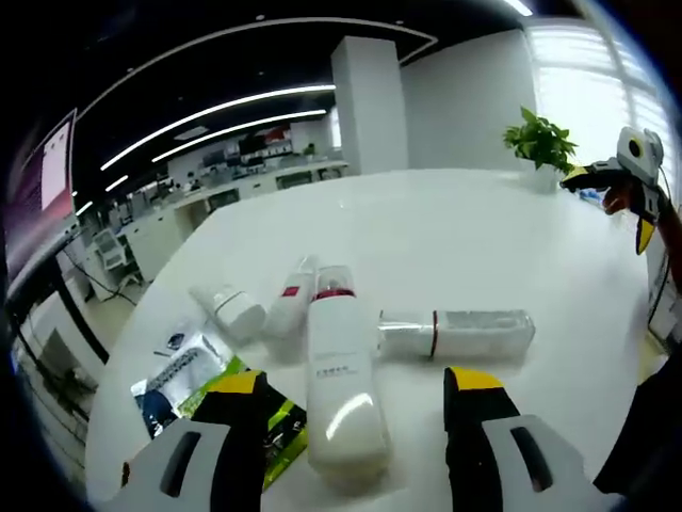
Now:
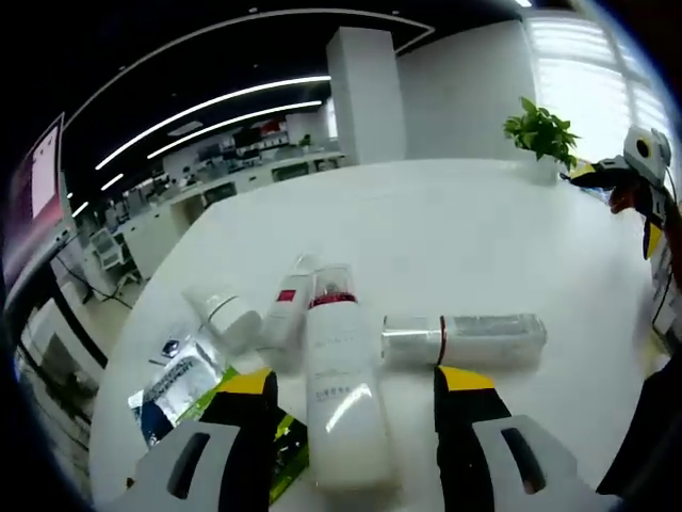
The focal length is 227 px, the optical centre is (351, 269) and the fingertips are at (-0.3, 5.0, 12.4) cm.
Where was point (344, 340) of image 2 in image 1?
[342, 332]
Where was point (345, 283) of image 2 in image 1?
[346, 281]
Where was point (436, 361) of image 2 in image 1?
[429, 353]
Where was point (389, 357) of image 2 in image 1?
[385, 350]
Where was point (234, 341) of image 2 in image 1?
[239, 334]
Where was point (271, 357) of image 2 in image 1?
[275, 347]
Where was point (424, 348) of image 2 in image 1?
[418, 341]
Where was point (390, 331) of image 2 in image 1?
[386, 324]
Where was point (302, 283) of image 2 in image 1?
[305, 280]
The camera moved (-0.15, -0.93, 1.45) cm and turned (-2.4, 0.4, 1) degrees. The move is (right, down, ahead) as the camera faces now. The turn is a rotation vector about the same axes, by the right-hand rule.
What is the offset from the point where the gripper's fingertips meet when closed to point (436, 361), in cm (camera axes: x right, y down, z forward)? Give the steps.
Match in image 1: (429, 353)
Lens distortion: too large to triangulate
Estimated depth ≈ 13.6 cm
Right of the camera ≈ 5.7 cm
Down from the camera ≈ 6.1 cm
Offset = (right, down, depth) - fingertips = (5.7, 6.1, 13.6) - (-0.3, 5.0, 12.4) = (6.0, 1.1, 1.2) cm
Is that point where the fingertips would close? no
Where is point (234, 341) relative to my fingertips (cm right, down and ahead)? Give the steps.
Match in image 1: (239, 334)
Lens distortion: too large to triangulate
Estimated depth ≈ 16.6 cm
Right of the camera ≈ -9.9 cm
Down from the camera ≈ 6.1 cm
Offset = (right, down, depth) - fingertips = (-9.9, 6.1, 16.6) - (-0.3, 5.0, 12.4) = (-9.6, 1.1, 4.2) cm
Is that point where the fingertips would close? no
